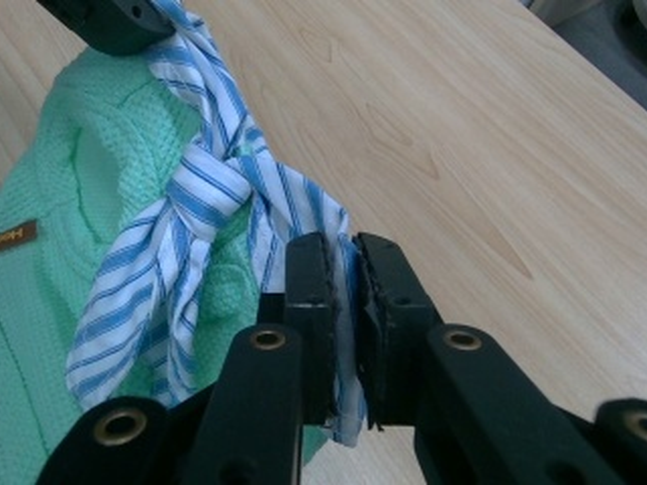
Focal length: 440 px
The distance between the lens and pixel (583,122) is 29.8 cm.
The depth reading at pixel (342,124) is 24.9 cm.
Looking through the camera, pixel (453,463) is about 6.3 cm away.
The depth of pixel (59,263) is 16.4 cm.
